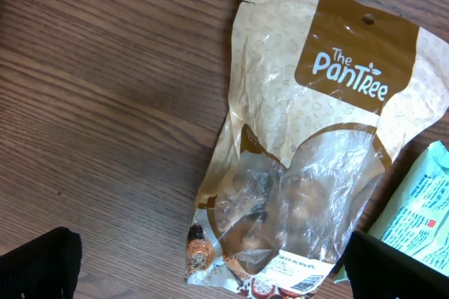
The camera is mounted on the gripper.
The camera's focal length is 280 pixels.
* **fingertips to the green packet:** 7.1 in
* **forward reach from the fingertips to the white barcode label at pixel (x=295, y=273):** 2.3 in
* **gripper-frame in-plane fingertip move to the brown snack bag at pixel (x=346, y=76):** right 3.2 in, then up 1.5 in
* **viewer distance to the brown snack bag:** 6.3 in
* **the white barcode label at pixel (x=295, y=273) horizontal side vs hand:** right
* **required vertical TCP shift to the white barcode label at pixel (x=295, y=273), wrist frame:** down 3.4 in
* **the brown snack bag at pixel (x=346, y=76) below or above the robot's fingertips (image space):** above
